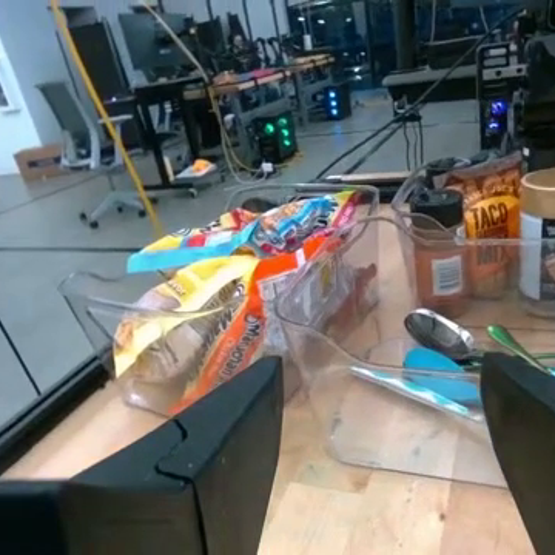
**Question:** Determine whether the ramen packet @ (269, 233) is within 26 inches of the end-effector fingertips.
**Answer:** yep

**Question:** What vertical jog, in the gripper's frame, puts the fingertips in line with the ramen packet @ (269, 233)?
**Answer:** 1.4 inches down

